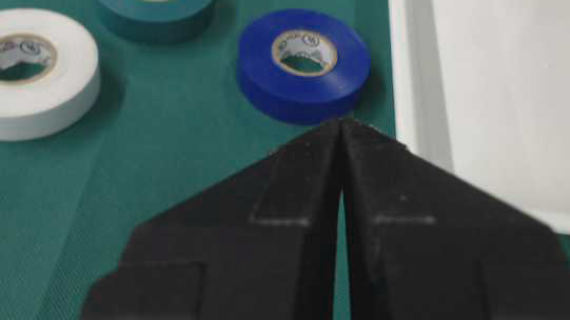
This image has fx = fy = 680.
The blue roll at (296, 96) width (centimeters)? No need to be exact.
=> roughly 7 centimeters
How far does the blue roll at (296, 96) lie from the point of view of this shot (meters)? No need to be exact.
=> roughly 0.35 meters
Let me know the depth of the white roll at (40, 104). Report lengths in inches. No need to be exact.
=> roughly 12 inches
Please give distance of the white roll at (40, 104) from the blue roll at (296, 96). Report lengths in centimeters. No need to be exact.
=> roughly 12 centimeters
